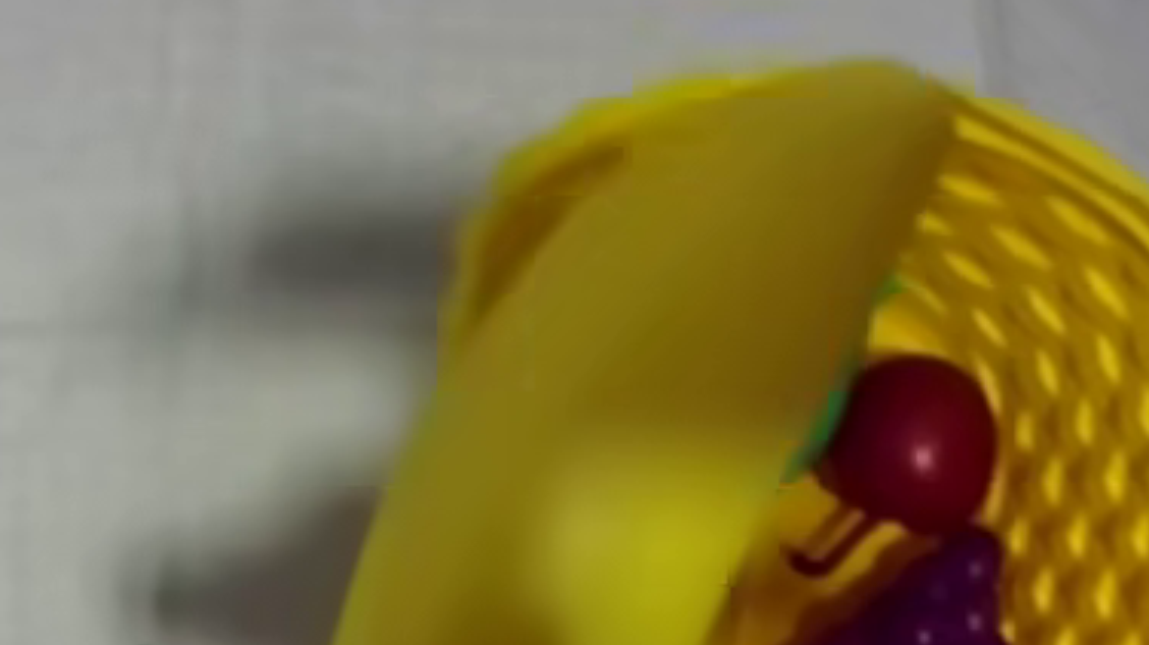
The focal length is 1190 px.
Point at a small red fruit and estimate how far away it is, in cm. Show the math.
Pixel: (909, 435)
Edges: (885, 517), (953, 367)
Apparent span = √((953 - 885)² + (517 - 367)²) = 165 px
Physical span ≈ 4.0 cm
Distance from the camera = focal length × physical span / apparent span = 1190 × 4.0 / 165 = 28.8 cm
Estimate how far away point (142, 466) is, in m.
0.30
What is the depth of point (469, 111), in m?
0.31
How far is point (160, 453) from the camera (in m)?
0.30
